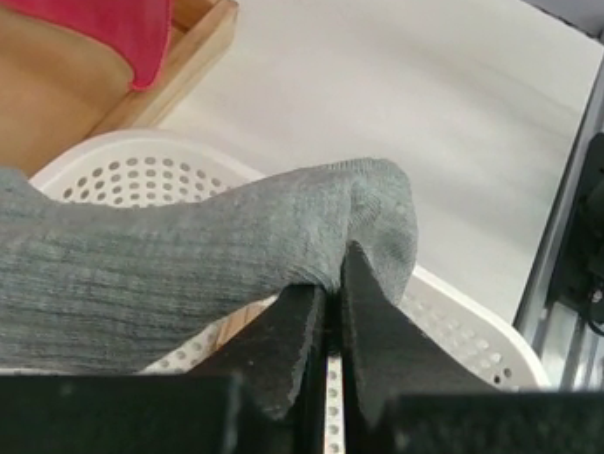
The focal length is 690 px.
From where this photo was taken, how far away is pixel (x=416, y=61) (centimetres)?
66.1 cm
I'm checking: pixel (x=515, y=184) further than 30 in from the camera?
no
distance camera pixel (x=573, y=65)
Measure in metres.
0.710 m
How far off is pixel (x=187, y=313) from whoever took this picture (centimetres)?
13.3 cm
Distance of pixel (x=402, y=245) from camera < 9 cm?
no
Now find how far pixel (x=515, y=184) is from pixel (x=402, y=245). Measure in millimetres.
488 mm
